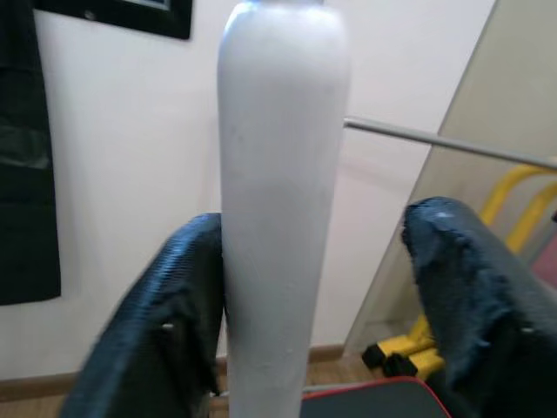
**Straight-line distance, the white grip at column 278, row 209 to pixel column 278, row 274? (Unit: centimeters)**
1.5cm

**Distance of pixel column 244, row 229 from the lens? (Unit: centimeters)**
7.1cm

**Which has the larger depth value, pixel column 64, row 125 or the white grip at column 278, row 209?**
pixel column 64, row 125

**What's nearer the camera in this picture, pixel column 73, row 217 or pixel column 253, row 212?**
pixel column 253, row 212

